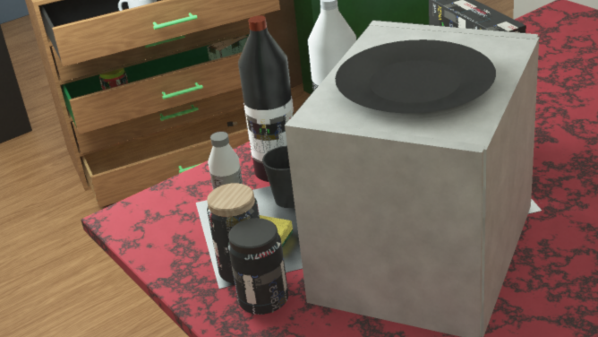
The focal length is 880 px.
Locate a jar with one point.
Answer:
(258,265)

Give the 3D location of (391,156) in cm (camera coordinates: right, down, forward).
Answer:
(12.0, -1.6, 114.0)

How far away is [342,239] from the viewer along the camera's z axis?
125.5cm

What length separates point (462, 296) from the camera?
1.220 m

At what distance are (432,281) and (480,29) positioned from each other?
0.451 metres

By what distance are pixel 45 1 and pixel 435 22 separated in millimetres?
1401

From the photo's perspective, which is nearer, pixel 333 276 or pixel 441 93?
pixel 441 93

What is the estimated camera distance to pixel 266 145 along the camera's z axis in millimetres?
1607

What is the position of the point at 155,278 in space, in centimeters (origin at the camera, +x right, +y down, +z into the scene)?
(-23.6, 18.0, 144.6)

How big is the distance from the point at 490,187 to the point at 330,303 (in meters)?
0.331

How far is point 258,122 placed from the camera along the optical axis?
158.4 centimetres

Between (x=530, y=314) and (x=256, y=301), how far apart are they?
0.405 metres

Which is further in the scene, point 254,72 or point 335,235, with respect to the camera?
point 254,72

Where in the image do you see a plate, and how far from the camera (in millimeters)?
[415,76], 1259 millimeters

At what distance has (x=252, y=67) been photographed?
152.7cm

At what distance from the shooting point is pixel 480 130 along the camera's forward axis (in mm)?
1126

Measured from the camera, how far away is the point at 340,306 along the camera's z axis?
1330mm

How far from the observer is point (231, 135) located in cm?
283.6

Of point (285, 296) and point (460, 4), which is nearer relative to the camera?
point (285, 296)

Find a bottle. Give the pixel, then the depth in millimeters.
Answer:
(264, 92), 1546 millimeters
